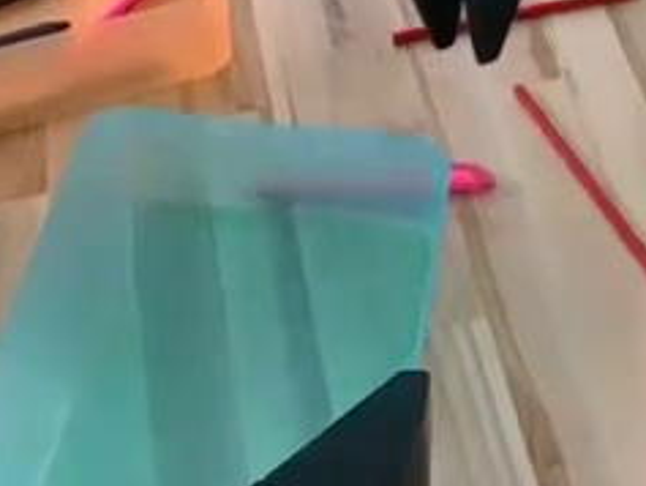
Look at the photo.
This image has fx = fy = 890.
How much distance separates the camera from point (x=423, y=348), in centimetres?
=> roughly 45 centimetres
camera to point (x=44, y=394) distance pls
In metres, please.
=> roughly 0.47 metres
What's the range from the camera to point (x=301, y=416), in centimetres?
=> roughly 44 centimetres
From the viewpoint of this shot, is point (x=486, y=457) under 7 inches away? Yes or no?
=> no
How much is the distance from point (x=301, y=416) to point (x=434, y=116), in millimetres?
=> roughly 197 millimetres
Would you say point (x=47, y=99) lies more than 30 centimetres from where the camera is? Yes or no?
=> yes
